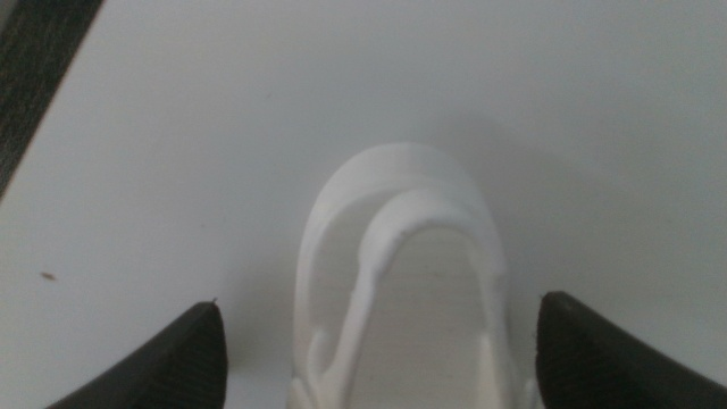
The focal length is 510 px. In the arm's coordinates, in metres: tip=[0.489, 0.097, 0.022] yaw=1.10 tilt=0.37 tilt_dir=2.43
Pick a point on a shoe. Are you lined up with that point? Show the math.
Shoe: pixel (398, 285)
Going straight down, the gripper lands at: (377, 314)
Gap right in the picture ~ 0.006 m
Gap up in the picture ~ 0.008 m
Picture right, in the arm's axes = (cos(yaw), sin(yaw)) = (cos(1.10), sin(1.10)) = (0.454, 0.891)
Picture up, in the arm's axes = (-sin(yaw), cos(yaw)) = (-0.891, 0.454)
Move = gap right * picture right + gap up * picture up = 0.006 * (0.454, 0.891) + 0.008 * (-0.891, 0.454) = (-0.004, 0.009) m
Target = tip + move = (0.489, 0.097) + (-0.004, 0.009) = (0.485, 0.106) m
Distance to move = sqrt((-0.004)**2 + 0.009**2) = 0.010 m
Lined up (within 0.02 m)? 0.010 < 0.02, so yes
